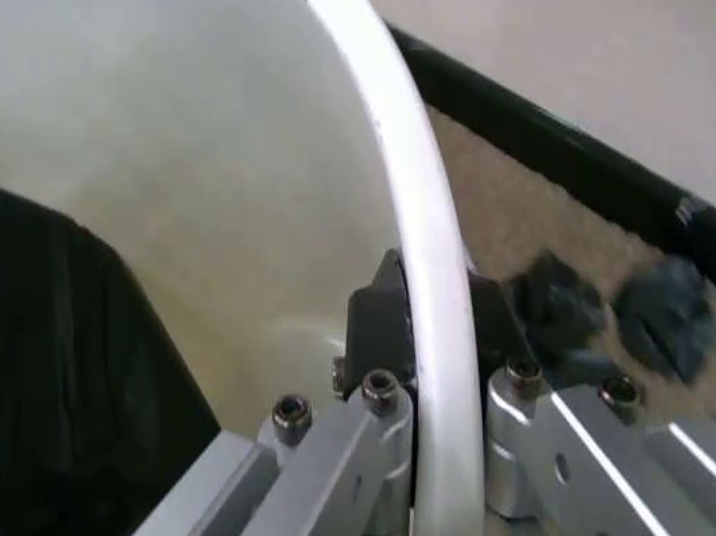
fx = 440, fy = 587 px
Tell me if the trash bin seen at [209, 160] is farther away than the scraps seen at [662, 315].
no

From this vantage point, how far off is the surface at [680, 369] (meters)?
around 0.313 meters

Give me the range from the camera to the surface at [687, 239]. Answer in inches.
around 12.2 inches

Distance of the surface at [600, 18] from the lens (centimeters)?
around 24.7 centimeters

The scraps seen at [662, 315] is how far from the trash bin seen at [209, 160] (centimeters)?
around 33.0 centimeters

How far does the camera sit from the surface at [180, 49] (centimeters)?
around 16.0 centimeters

